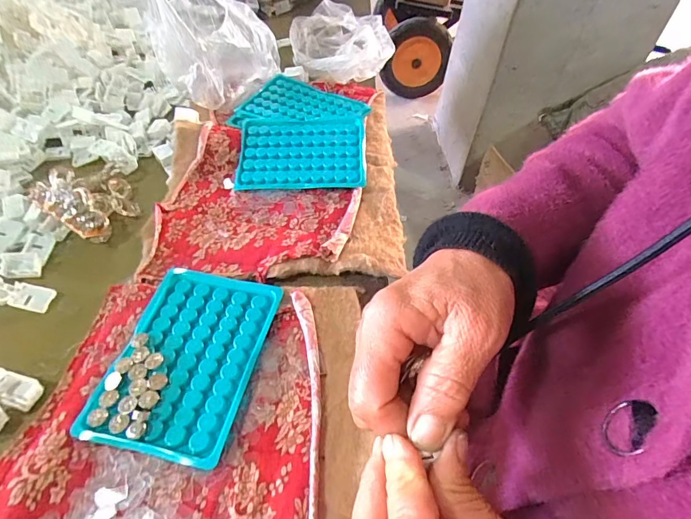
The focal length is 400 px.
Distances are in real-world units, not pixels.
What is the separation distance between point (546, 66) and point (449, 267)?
3.968 ft

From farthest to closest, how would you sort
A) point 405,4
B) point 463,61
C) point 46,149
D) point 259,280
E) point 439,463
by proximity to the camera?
point 405,4 → point 463,61 → point 46,149 → point 259,280 → point 439,463

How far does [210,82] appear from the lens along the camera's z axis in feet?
1.425

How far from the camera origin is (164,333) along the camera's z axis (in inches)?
11.50

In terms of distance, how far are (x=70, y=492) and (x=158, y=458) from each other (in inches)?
1.84

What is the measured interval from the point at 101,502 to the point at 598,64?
1.431 m

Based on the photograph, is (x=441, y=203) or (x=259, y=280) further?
(x=441, y=203)

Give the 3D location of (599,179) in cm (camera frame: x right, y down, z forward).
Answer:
(17.3, -5.5, 27.5)

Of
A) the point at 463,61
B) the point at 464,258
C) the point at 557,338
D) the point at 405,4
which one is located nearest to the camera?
the point at 464,258

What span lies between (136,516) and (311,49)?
595 mm

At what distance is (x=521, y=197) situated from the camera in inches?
10.08

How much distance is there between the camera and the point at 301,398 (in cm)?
26.8

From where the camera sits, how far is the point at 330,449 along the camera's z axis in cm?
24.9

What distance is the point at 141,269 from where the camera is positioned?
1.084 feet

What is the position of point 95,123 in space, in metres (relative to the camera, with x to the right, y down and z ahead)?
(-0.272, -0.148, 0.441)

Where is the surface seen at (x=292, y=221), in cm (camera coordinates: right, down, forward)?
(-4.9, -3.5, 37.4)

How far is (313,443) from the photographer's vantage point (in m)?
0.246

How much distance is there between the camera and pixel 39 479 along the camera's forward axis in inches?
8.91

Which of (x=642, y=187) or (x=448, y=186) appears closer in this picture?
(x=642, y=187)

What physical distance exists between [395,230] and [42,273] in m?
0.305

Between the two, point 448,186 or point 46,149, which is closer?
point 46,149

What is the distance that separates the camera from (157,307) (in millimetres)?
304

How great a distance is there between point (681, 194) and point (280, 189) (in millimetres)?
306
